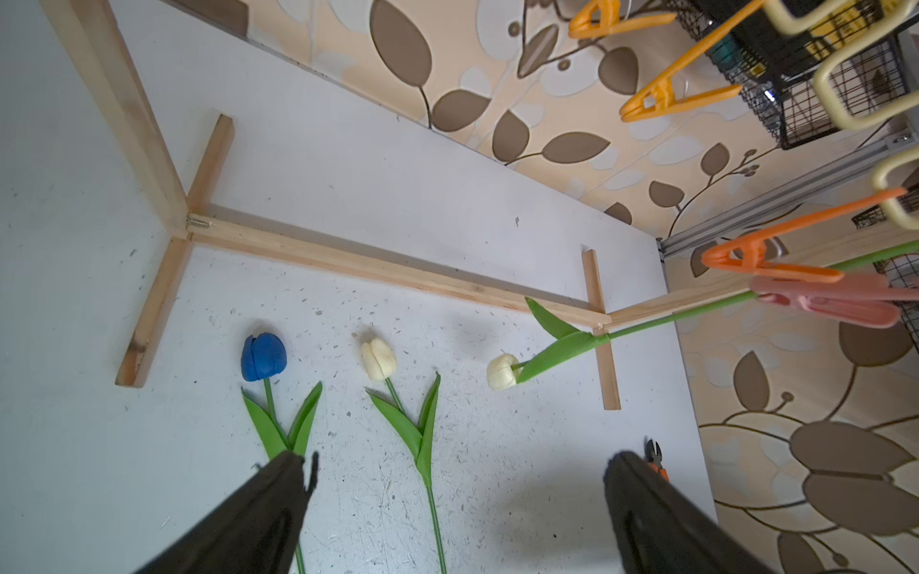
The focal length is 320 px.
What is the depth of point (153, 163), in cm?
21.9
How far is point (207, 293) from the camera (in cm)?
31.6
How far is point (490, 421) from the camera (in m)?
0.42
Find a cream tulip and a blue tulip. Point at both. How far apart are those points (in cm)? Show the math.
Cream tulip: pixel (378, 357), depth: about 34.4 cm
Blue tulip: pixel (263, 349), depth: about 29.7 cm
Difference across the image: about 9.6 cm
Depth difference = 34.4 - 29.7 = 4.7 cm
Straight-line distance = sqrt(difference across the image^2 + depth difference^2) = sqrt(9.6^2 + 4.7^2) = 10.7 cm
